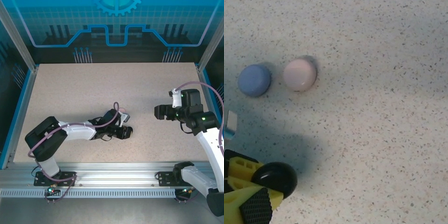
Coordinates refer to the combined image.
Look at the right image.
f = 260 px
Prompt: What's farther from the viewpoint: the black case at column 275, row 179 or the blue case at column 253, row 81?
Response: The blue case is the farther one.

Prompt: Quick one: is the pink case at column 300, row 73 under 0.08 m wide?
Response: yes

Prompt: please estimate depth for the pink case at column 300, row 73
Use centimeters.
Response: About 35.9 cm.

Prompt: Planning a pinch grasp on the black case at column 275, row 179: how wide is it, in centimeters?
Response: Maybe 2.9 cm.

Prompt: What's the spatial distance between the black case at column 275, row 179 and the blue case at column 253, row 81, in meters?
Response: Best guess: 0.167 m.

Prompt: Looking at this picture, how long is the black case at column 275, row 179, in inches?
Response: 1.7 in, roughly.

